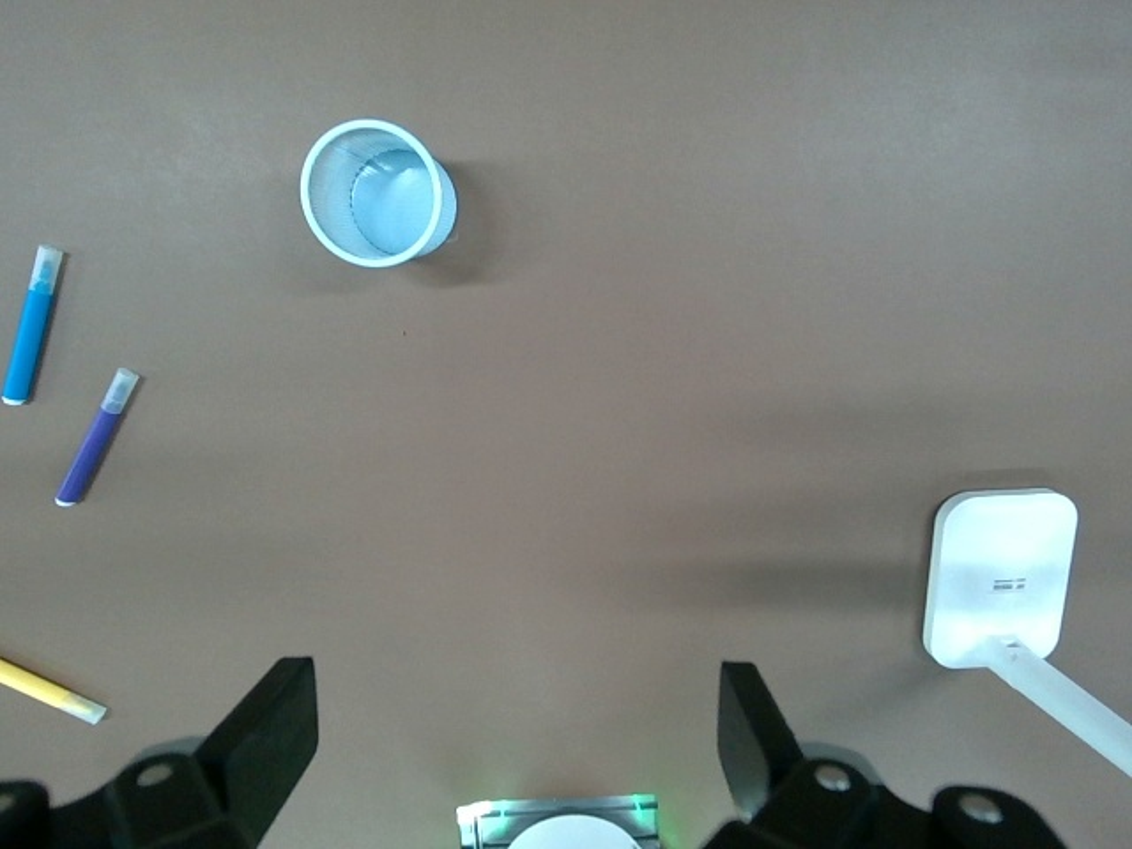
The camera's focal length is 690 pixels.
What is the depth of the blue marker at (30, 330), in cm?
56.4
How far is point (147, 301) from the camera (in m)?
0.541
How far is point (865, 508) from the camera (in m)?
0.600
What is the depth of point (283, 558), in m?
0.598
